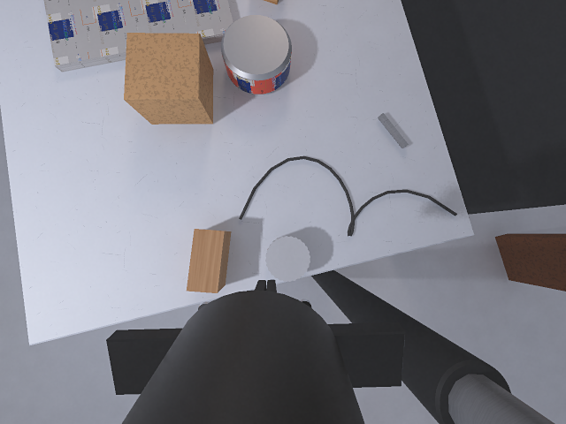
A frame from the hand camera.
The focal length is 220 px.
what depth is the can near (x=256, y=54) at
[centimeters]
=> Roughly 25.6 cm.
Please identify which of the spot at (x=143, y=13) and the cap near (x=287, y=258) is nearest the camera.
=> The cap near (x=287, y=258).
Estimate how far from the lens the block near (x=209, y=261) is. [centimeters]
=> Roughly 22.9 cm.
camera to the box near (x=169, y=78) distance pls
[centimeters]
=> Somewhere near 23.0 cm.
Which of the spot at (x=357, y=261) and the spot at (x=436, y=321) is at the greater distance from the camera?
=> The spot at (x=436, y=321) is further away.
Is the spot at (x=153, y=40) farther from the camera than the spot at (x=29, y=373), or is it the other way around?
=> The spot at (x=29, y=373) is the more distant one.
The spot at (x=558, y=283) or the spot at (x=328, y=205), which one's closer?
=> It's the spot at (x=328, y=205).
